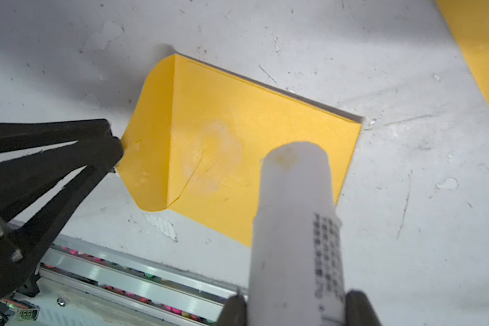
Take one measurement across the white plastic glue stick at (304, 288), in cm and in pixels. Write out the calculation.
True size ~ 2.2 cm
Edge pixels: (249, 288), (344, 288)
Apparent size = 344 - 249 = 95 px
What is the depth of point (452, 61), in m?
0.158
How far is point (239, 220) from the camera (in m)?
0.233
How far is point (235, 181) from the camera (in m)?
0.222
